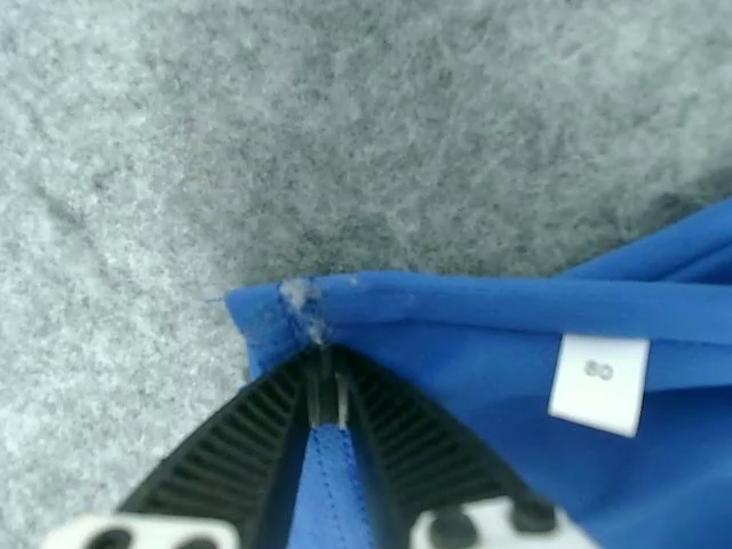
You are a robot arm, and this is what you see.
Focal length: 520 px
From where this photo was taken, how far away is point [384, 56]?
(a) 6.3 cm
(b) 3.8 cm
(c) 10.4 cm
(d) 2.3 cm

(c) 10.4 cm

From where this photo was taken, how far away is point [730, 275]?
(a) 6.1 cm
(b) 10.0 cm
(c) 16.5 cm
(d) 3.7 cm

(b) 10.0 cm

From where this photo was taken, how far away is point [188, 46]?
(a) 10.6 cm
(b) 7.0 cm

(a) 10.6 cm

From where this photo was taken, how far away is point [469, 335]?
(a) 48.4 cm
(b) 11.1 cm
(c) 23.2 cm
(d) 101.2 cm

(b) 11.1 cm

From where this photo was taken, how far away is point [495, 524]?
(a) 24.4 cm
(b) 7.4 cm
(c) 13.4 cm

(b) 7.4 cm

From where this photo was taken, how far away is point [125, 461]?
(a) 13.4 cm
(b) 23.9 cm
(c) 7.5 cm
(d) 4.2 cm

(a) 13.4 cm

